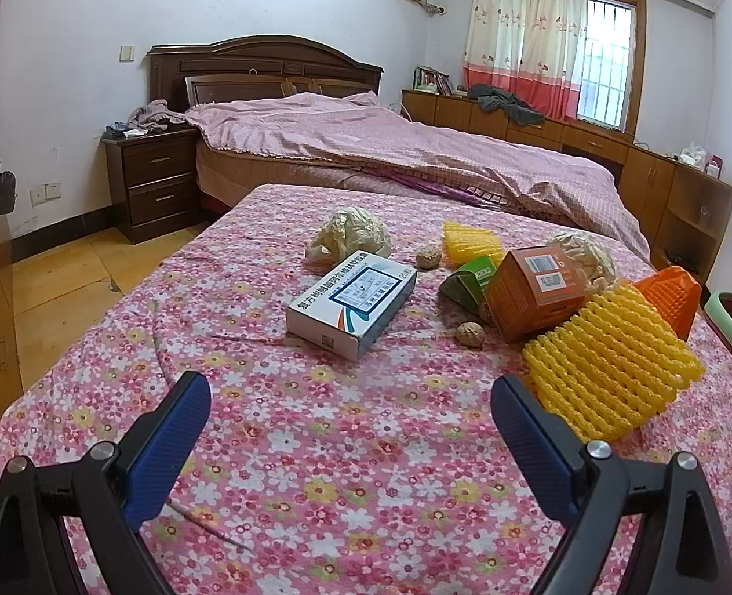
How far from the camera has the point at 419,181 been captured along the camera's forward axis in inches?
38.63

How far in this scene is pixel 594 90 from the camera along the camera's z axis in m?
2.539

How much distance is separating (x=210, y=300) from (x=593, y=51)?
391.2cm

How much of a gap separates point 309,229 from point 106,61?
181.0 centimetres

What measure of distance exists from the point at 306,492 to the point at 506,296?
0.164 meters

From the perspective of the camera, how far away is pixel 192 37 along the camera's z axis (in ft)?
4.705

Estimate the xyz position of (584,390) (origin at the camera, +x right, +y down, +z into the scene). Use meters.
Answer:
(0.108, 0.047, 0.148)

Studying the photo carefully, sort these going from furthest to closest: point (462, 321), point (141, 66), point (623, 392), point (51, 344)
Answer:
point (141, 66)
point (51, 344)
point (462, 321)
point (623, 392)

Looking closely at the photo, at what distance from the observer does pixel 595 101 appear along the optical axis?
8.498ft

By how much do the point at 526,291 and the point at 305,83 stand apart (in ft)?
8.217

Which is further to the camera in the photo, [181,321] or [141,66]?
[141,66]

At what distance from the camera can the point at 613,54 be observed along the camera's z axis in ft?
7.248

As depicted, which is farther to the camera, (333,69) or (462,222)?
(333,69)

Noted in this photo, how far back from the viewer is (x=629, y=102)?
2289 mm

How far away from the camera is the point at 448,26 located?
2940 mm

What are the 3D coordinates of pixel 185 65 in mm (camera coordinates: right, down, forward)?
(-990, -1261, 1470)

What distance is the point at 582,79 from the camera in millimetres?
2502

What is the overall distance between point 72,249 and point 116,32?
114.7 centimetres

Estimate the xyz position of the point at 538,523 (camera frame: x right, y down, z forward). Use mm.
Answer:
(73, 96, 115)

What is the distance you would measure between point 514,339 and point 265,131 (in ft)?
4.857

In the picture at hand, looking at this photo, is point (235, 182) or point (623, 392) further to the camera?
point (235, 182)

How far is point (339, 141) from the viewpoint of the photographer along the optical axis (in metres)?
1.216

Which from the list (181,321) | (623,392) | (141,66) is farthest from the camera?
(141,66)
